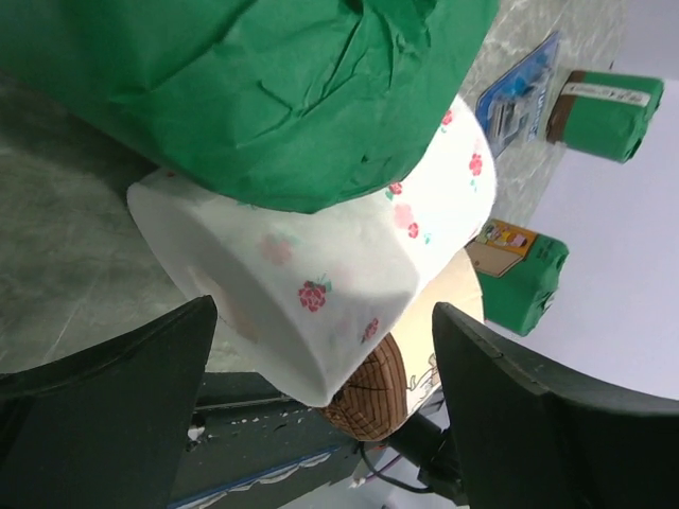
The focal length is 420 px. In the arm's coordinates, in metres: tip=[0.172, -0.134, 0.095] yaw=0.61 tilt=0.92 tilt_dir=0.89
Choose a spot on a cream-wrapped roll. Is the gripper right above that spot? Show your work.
Cream-wrapped roll: pixel (308, 288)
Spot straight below the gripper: (321, 306)
Offset right in the picture ~ -0.016 m
Offset up in the picture ~ 0.024 m
Picture right, in the arm's axes = (cos(yaw), sin(yaw)) = (cos(0.61), sin(0.61)) = (0.820, 0.573)
Picture up, in the arm's axes = (-sin(yaw), cos(yaw)) = (-0.573, 0.820)
Move = offset right * picture right + offset up * picture up = -0.016 * (0.820, 0.573) + 0.024 * (-0.573, 0.820) = (-0.027, 0.011) m
New position = tip + move = (0.172, -0.134) + (-0.027, 0.011) = (0.145, -0.123) m
Distance to move = sqrt((-0.027)**2 + 0.011**2) = 0.029 m
Lined up (within 0.02 m)? 0.029 >= 0.02, so no
